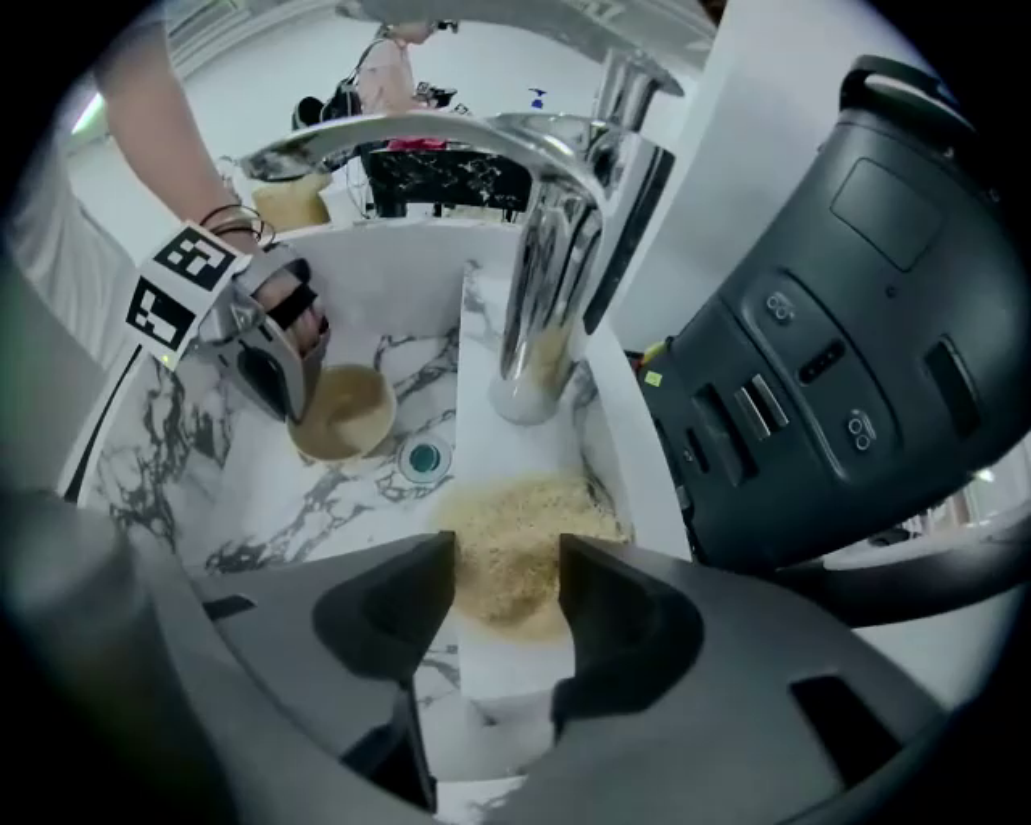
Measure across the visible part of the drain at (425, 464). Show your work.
Real size ≈ 5.7 cm
Edge pixels: (425, 435), (425, 482)
Apparent size = 482 − 435 = 47 px
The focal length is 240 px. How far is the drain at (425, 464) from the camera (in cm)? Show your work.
Depth = focal length × real size / apparent size = 240 × 5.7 / 47 = 29.1 cm
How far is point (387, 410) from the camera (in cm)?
27.0
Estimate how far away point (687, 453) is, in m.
0.453
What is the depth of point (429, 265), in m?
0.271
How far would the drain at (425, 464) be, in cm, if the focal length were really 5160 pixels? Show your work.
Depth = focal length × real size / apparent size = 5160 × 5.7 / 47 = 625.8 cm
